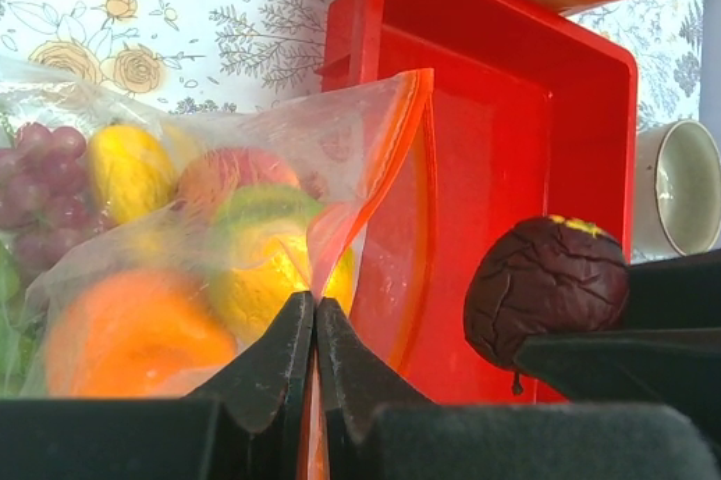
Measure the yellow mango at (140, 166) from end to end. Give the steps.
Physical size ≈ 4.2 cm
Edge pixels: (90, 183), (169, 157)
Size in pixels = √((169 − 90)² + (183 − 157)²) = 83 px
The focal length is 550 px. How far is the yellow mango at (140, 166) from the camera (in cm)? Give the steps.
Depth = focal length × physical size / size in pixels = 550 × 4.2 / 83 = 27.8 cm
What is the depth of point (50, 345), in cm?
23.9
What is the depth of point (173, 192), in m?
0.28
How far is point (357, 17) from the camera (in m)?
0.33
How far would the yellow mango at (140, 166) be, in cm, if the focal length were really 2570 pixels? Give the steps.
Depth = focal length × physical size / size in pixels = 2570 × 4.2 / 83 = 130.0 cm
